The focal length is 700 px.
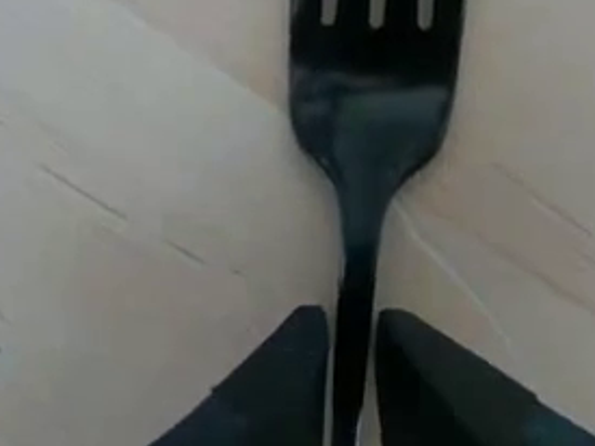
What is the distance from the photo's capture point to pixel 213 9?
4.23 inches

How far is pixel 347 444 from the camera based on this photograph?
0.108 m

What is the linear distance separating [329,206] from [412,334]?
26mm

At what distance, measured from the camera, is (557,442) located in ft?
0.212

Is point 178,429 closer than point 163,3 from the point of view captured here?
Yes

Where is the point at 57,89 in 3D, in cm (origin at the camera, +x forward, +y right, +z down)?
(11.1, -3.8, -2.1)

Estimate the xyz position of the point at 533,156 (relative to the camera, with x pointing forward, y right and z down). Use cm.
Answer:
(10.5, 3.5, -1.0)

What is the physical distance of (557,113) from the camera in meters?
0.104

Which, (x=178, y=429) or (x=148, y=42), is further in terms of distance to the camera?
(x=148, y=42)

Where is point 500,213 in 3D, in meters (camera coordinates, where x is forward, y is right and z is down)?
(0.106, 0.031, -0.001)

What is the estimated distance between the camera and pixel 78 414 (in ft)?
0.384

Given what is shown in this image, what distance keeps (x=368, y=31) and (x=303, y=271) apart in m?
0.038

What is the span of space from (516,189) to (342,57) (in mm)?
33

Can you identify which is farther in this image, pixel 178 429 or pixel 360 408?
pixel 360 408

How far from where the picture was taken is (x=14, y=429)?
4.67 inches

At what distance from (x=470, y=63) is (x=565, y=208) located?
0.026m

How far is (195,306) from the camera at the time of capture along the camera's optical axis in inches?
4.44

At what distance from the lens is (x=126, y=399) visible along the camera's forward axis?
4.56 inches

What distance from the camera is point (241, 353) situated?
0.113m

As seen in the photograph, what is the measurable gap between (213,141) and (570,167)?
2.13 inches

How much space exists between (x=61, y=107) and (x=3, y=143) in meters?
0.012
